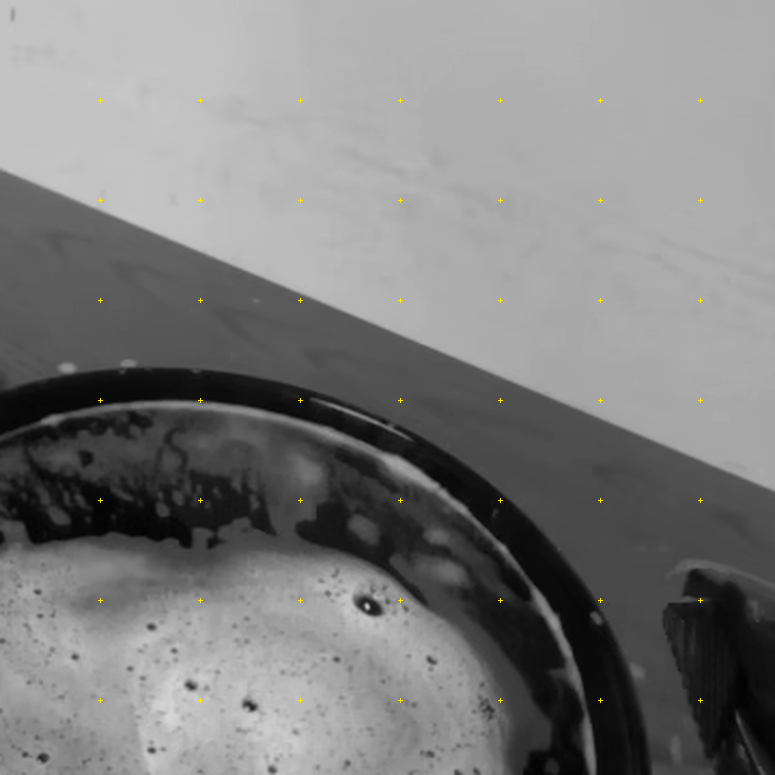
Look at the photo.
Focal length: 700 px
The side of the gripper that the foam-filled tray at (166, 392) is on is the left.
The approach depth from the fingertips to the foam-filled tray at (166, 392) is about 0.332 metres.
